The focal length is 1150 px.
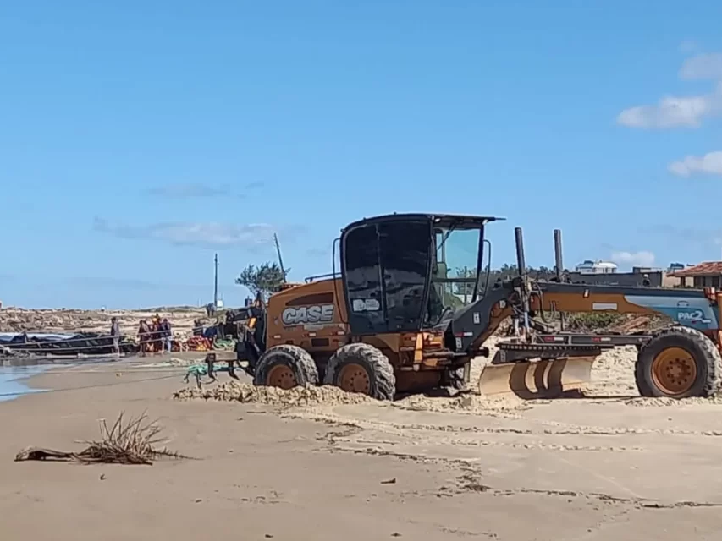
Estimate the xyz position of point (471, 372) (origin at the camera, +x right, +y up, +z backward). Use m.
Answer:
(2.06, -1.90, -21.45)

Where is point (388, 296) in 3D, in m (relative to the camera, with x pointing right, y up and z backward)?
(0.42, -0.39, -17.23)

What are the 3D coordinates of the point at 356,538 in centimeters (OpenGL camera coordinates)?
(-3, -164, -705)

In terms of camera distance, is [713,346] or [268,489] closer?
[268,489]

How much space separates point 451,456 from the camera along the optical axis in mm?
10663

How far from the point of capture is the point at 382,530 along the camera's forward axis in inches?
287

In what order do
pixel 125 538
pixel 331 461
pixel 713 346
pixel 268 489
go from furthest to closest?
pixel 713 346
pixel 331 461
pixel 268 489
pixel 125 538

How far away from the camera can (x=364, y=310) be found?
17.6 m

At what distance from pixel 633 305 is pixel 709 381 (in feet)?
5.17

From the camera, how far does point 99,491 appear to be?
8.81 metres

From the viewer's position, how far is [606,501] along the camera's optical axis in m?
8.09

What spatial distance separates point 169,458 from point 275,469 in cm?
133

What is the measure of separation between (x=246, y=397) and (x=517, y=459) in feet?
24.2

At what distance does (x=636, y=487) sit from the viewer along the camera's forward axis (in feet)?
28.7

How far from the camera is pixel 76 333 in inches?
2263

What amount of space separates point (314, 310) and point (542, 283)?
3.92 meters

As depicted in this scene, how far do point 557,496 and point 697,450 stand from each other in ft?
9.70

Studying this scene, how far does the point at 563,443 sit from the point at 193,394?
8.27 metres

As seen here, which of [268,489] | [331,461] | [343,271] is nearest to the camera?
[268,489]

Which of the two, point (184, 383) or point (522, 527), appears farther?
point (184, 383)

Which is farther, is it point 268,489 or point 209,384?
point 209,384

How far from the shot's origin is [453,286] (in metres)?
17.2

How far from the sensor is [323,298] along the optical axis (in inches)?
723
